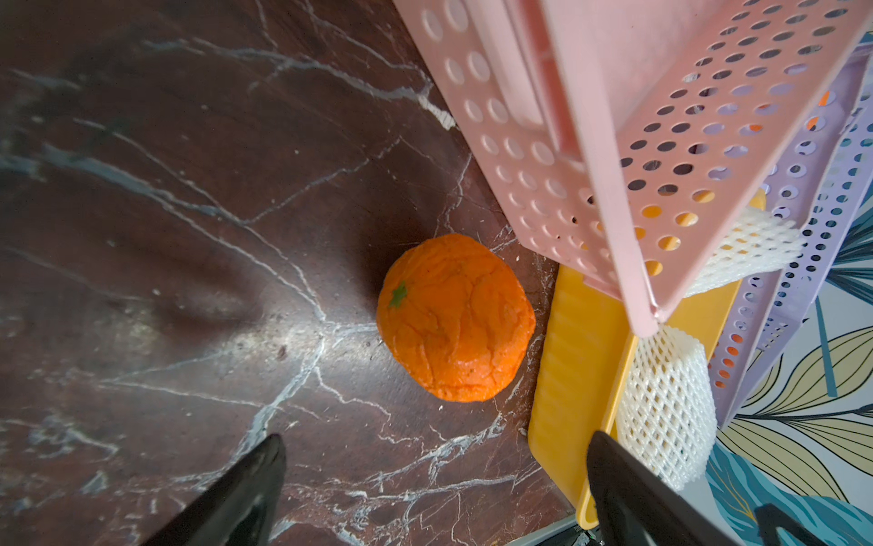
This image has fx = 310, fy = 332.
> If a grasp were aimed at the exact centre of this view, on which side of the yellow tray at 589,347 would the gripper close, right or left?
(A) right
(B) left
B
> To set a cup down as far from the pink basket at 629,110 as possible, which side of the image should it go on, right or left?
(A) right
(B) left
B
> Pushing it away from the image centre, which direction does the pink basket at 629,110 go: left or right?
(A) left
(B) right
B
